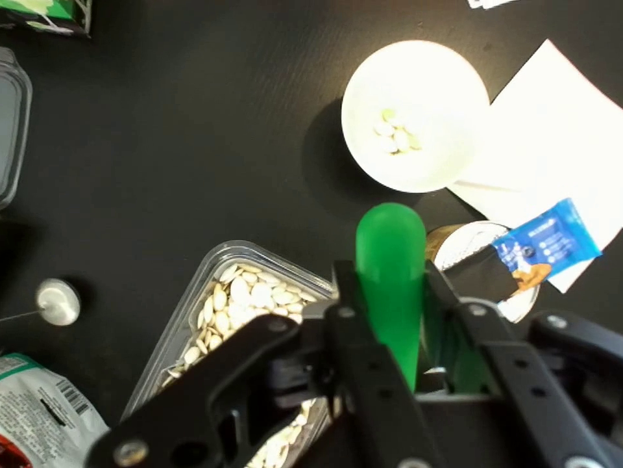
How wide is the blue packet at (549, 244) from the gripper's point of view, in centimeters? It measures about 4.4 cm.
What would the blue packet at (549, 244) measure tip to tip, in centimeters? I'd say 6.5 cm.
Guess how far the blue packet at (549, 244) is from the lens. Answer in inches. Looks like 14.0 in.
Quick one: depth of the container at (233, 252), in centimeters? It's roughly 35.0 cm from the lens.
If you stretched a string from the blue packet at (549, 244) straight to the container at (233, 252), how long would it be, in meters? ~0.236 m
